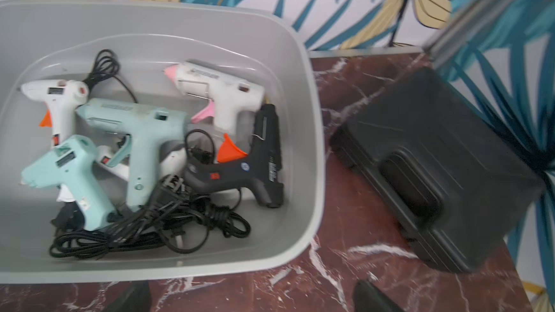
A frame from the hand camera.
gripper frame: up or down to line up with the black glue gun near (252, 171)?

down

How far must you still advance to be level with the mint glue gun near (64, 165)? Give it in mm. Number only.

168

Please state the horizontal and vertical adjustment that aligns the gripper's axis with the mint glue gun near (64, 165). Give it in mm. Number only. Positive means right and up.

-224, -23

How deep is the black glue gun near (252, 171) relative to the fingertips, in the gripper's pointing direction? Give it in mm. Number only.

190

